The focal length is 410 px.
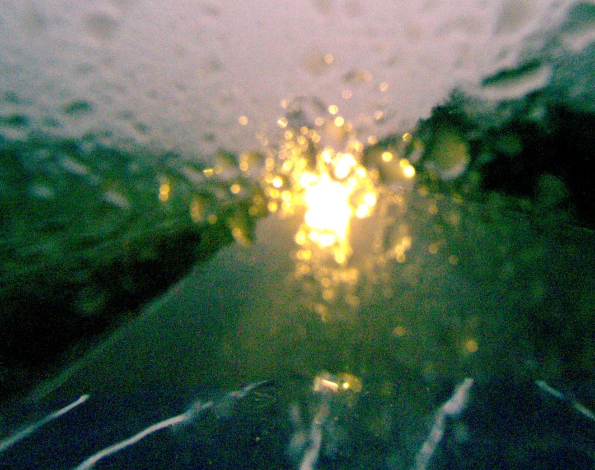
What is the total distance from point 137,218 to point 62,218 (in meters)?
5.89

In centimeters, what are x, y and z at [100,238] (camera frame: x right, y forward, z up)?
(-843, 1907, 2)

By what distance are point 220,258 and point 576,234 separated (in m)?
7.82

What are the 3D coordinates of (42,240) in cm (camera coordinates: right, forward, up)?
(-1120, 1972, -6)

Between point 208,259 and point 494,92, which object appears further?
point 494,92

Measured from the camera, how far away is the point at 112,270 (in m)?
8.03

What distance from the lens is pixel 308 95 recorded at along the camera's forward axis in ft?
208

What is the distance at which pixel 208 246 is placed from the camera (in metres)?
9.58

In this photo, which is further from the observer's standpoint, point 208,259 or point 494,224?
point 494,224

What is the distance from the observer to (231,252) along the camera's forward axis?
9.02 m

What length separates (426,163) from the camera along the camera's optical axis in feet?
130

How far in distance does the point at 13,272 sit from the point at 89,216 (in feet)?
51.1

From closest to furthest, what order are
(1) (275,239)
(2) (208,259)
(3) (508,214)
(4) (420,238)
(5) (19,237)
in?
(2) (208,259), (4) (420,238), (1) (275,239), (3) (508,214), (5) (19,237)

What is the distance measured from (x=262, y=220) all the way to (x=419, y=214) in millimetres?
5360

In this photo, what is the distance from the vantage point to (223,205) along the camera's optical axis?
32463mm

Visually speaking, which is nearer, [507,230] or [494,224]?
[507,230]

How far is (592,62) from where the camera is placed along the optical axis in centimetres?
1503

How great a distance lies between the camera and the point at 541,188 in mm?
18182

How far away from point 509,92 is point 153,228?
26.8 metres

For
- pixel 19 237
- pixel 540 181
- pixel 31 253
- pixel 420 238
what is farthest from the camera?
pixel 19 237

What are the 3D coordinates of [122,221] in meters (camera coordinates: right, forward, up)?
(-10.00, 25.30, 1.02)

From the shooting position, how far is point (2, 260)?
16.0 metres

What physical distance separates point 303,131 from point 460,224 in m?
56.2
